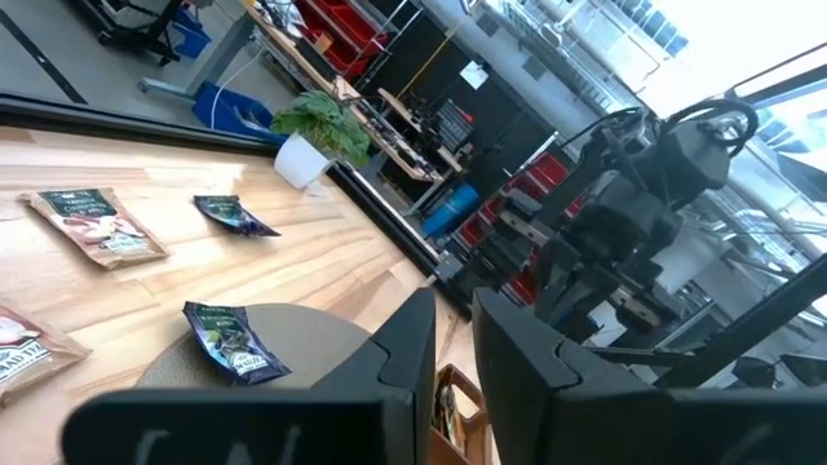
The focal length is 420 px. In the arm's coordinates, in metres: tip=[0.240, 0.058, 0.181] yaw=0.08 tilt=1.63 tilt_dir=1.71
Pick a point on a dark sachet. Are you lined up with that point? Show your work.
Dark sachet: pixel (234, 348)
Where the gripper would land if it went straight down: below the image
Error right in the image ≈ -0.024 m
Error up in the image ≈ 0.162 m
Image right, in the arm's axes = (cos(yaw), sin(yaw)) = (cos(0.08), sin(0.08)) = (0.997, 0.080)
Image up, in the arm's axes = (-sin(yaw), cos(yaw)) = (-0.080, 0.997)
Move = error right · image right + error up · image up = -0.024 · (0.997, 0.080) + 0.162 · (-0.080, 0.997) = (-0.037, 0.160) m
New position = tip + move = (0.240, 0.058) + (-0.037, 0.160) = (0.203, 0.218) m
Distance to move = √((-0.037)² + 0.160²) = 0.164 m
Lined up (within 0.02 m)? 0.164 ≥ 0.02, so no
